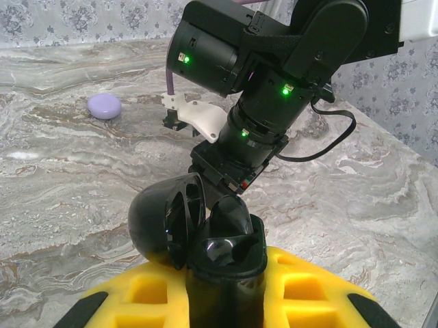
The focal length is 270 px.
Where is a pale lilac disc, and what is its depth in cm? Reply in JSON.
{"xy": [105, 106], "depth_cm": 40.6}
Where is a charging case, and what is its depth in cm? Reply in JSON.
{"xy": [222, 250], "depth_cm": 7.6}
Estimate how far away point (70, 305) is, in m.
0.245
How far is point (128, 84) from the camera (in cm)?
48.9
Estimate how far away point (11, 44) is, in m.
0.487
